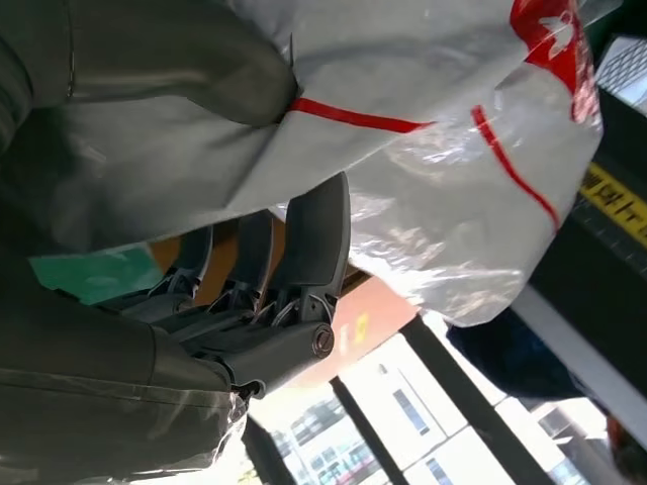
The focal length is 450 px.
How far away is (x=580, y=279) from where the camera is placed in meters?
0.256

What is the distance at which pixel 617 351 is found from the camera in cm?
23.8

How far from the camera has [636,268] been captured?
0.835ft

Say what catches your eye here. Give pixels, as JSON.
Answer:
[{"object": "bag", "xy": [429, 152]}]

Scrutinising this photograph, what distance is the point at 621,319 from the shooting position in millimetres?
244

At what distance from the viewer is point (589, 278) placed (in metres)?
0.256

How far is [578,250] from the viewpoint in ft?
0.862

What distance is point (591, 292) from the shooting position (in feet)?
0.827
